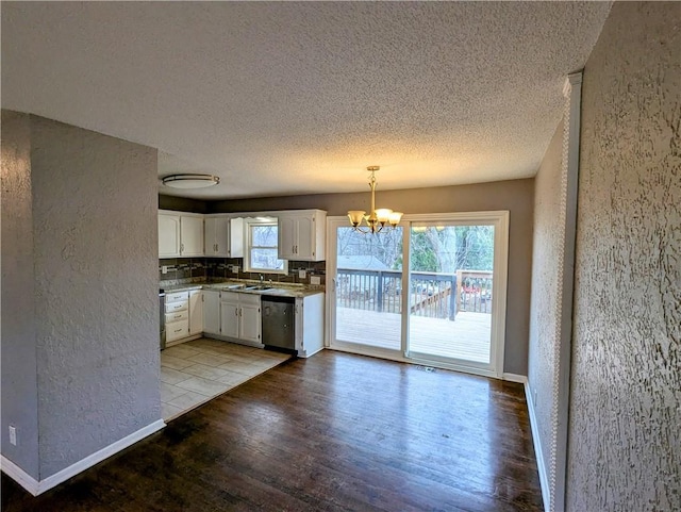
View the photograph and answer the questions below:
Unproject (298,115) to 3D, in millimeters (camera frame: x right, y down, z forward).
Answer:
(-248, -828, 1987)

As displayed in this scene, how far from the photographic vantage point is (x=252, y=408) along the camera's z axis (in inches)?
127

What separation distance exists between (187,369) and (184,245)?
7.06 feet

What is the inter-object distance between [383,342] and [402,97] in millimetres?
3650

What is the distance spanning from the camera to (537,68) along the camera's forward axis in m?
1.48

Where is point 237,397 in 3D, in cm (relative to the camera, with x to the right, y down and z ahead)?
(-105, 145, 344)

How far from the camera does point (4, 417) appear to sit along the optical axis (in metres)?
2.26

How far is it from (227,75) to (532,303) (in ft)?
11.2

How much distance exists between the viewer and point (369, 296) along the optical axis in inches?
192

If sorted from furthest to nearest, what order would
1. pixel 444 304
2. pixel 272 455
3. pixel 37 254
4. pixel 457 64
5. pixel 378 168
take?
pixel 444 304
pixel 378 168
pixel 272 455
pixel 37 254
pixel 457 64

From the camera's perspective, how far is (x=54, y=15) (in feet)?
3.75

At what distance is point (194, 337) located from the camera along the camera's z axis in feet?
17.6

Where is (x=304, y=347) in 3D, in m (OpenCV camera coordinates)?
(-0.49, 1.26, 4.64)

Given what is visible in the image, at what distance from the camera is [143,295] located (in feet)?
8.71

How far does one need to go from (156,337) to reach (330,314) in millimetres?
2608

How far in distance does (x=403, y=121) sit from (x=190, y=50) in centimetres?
124

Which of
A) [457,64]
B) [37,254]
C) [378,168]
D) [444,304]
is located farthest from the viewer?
[444,304]

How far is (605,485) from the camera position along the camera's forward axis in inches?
40.3

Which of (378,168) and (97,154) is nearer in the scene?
(97,154)

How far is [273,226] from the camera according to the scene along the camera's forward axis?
5.67 m

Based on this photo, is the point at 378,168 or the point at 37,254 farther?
the point at 378,168

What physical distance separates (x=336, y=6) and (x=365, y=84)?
1.79 feet

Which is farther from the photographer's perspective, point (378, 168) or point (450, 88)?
point (378, 168)
